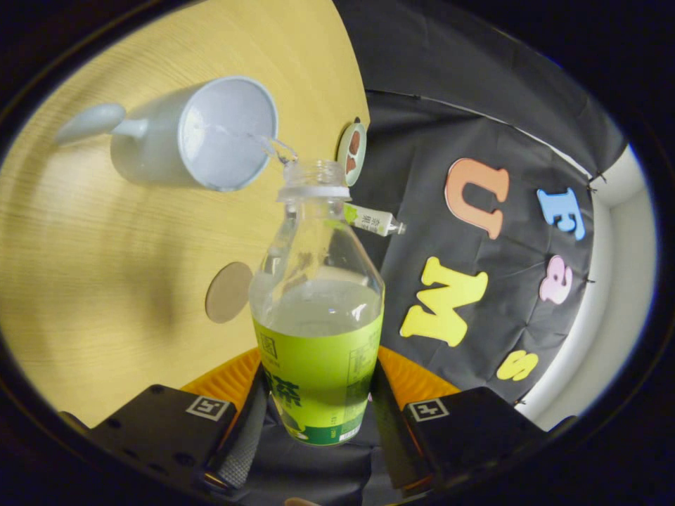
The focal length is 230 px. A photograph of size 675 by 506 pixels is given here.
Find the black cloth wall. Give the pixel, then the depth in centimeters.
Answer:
[486, 140], 65.9 centimeters

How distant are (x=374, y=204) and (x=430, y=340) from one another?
0.635 m

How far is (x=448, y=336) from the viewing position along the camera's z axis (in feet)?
2.499

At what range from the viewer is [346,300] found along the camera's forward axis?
3.72 inches

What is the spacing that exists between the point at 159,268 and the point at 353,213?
42.9 centimetres

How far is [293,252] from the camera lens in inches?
3.89

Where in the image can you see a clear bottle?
(317, 316)

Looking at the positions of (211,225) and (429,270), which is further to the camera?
(429,270)

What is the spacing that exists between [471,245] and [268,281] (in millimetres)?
825

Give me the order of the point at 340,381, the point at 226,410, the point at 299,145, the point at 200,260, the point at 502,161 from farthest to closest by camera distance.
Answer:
the point at 502,161 → the point at 299,145 → the point at 200,260 → the point at 340,381 → the point at 226,410

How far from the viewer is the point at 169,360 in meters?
0.219

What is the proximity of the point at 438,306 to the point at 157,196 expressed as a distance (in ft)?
2.846

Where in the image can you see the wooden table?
(99, 267)

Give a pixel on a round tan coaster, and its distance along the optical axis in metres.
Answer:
[228,292], 0.343 metres

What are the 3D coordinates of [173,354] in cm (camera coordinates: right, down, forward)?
(-23.5, 16.9, 22.9)

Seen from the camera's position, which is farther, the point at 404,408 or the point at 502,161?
the point at 502,161

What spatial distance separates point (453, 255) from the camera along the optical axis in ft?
2.440

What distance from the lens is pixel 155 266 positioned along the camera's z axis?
0.191m

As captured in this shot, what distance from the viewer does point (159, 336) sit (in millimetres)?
204

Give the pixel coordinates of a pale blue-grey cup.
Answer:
(204, 137)

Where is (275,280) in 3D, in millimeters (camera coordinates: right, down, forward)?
(-27, 14, 96)

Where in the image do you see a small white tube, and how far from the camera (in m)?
[375, 221], 0.524 m

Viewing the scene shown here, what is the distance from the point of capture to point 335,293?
0.310ft
